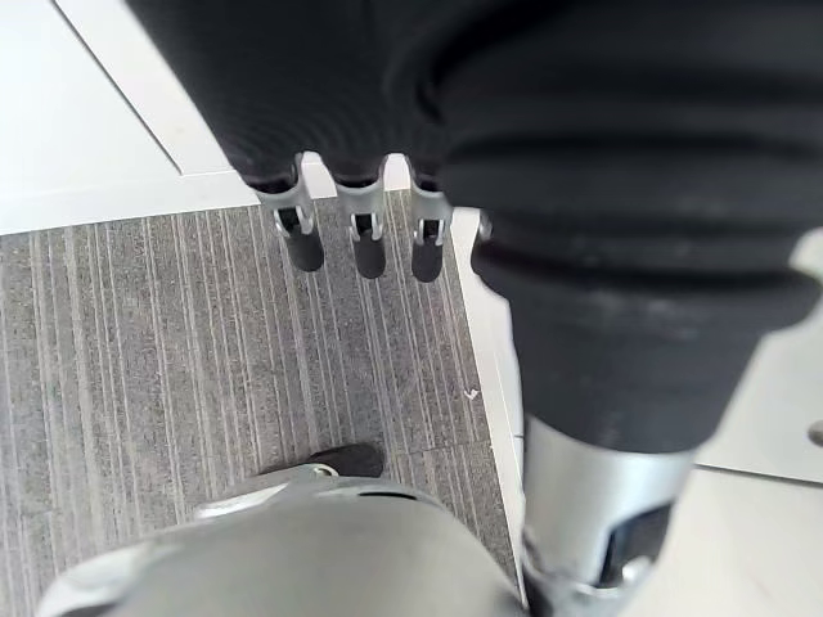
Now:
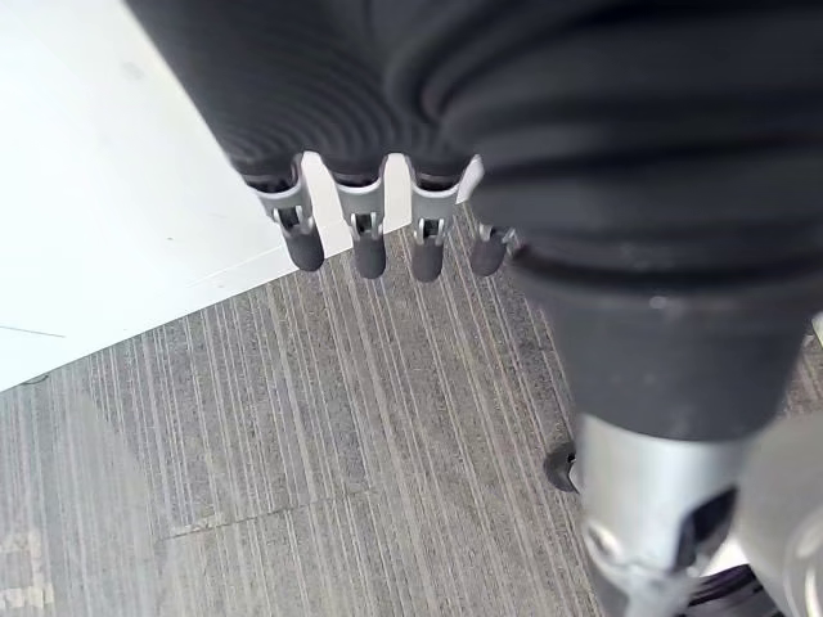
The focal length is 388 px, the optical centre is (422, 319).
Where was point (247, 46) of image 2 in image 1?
on the gripper
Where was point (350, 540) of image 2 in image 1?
[19, 568]
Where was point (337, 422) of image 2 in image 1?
[24, 428]
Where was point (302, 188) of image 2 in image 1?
on the gripper
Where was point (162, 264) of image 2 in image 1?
out of view
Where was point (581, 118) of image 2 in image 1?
on the gripper
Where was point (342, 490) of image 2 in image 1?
[17, 509]
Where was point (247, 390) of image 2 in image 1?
out of view
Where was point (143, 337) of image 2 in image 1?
out of view
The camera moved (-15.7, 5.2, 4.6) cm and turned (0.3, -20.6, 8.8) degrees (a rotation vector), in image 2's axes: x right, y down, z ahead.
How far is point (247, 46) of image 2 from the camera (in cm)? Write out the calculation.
Match in image 1: it moves with the camera, so can't triangulate
Depth by eye ~ 6.3 cm
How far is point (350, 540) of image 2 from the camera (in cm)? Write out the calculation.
Match in image 1: (19, 568)
Lens distortion: too large to triangulate
Depth by eye ~ 57.5 cm
